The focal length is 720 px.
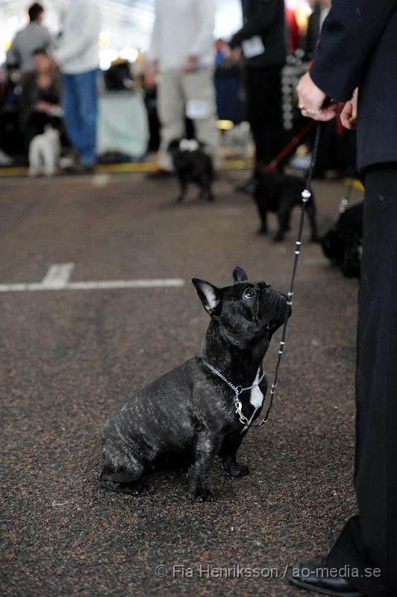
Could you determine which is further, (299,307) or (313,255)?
(313,255)

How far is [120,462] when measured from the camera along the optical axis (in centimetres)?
251

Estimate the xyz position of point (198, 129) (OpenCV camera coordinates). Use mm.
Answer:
(-5, -2169, 9242)

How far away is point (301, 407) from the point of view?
3160 mm

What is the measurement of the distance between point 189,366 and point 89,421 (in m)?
0.79

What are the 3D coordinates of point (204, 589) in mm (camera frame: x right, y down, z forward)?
(18, 825, 2045)

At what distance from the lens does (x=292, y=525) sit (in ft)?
7.64

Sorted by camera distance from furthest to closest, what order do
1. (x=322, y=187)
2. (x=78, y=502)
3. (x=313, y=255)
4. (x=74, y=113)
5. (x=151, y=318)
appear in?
(x=74, y=113) → (x=322, y=187) → (x=313, y=255) → (x=151, y=318) → (x=78, y=502)

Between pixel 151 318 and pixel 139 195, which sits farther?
pixel 139 195

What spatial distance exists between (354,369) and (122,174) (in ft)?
25.5

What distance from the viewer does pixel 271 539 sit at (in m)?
2.25

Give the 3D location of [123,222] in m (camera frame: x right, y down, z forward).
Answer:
(-0.77, -0.78, 7.38)

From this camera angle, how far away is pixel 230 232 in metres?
6.75

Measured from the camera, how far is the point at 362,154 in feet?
6.29

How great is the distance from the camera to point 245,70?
25.7 ft

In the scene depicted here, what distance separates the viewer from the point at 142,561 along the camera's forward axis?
216 centimetres

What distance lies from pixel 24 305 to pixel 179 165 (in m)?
3.70

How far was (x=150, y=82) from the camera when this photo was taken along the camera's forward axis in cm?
1165

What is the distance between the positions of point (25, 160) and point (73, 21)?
309 centimetres

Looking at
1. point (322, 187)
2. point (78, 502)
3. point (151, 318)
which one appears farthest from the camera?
point (322, 187)

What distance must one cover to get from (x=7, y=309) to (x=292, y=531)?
296cm

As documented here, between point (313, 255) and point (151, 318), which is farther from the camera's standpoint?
point (313, 255)

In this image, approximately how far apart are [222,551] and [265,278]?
3.09 metres
